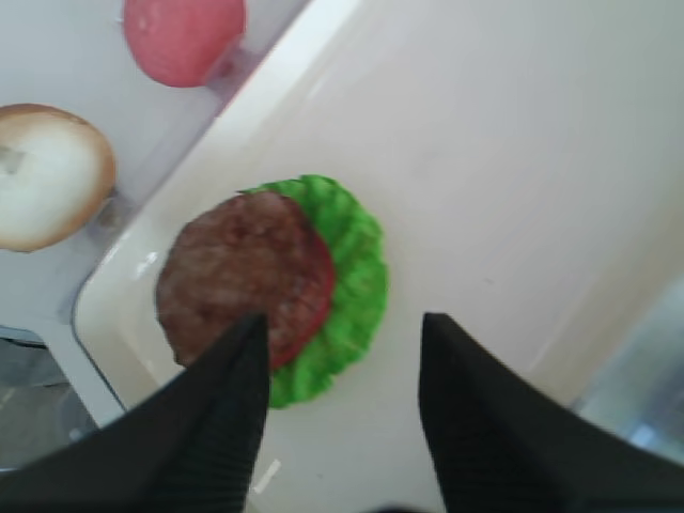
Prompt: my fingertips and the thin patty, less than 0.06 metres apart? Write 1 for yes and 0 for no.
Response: 0

